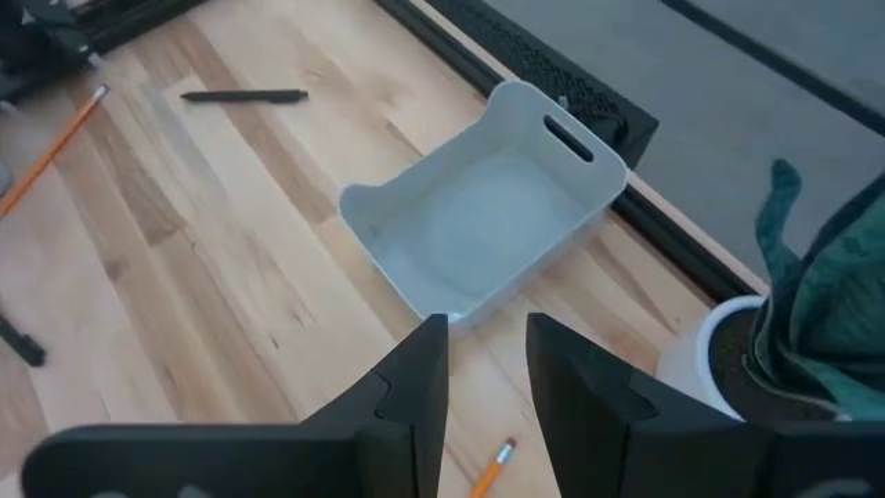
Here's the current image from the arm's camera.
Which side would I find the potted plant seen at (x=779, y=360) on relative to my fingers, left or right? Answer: Right.
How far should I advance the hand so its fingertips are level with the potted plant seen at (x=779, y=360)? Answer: 10.4 cm.
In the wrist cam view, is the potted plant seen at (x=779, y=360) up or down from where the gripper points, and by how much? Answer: Down: 8.0 cm.
